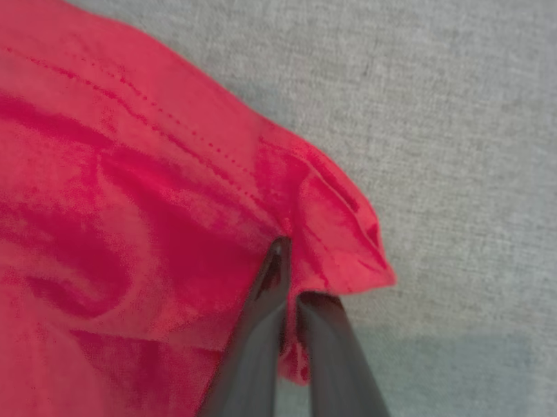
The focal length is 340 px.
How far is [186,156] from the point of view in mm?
87

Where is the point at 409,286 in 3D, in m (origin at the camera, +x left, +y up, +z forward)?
(-0.037, -0.022, 0.095)

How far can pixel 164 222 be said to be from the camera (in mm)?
91

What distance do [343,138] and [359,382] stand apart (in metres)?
0.059

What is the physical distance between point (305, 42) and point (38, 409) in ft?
0.401

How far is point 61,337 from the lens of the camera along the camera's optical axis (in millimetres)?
90

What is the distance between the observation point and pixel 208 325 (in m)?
0.092

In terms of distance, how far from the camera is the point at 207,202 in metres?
0.090

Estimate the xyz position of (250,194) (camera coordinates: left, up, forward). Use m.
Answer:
(0.008, 0.004, 0.090)

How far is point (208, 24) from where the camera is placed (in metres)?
0.086

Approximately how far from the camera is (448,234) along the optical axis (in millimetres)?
94

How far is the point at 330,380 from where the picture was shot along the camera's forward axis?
2.42 inches

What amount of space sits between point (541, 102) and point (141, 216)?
0.113 metres

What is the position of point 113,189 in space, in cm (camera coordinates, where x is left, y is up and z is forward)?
(4.3, 0.5, 8.9)

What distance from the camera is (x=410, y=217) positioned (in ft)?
0.306

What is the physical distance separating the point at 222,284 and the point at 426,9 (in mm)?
91

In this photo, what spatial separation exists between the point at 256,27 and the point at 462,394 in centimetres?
11.6
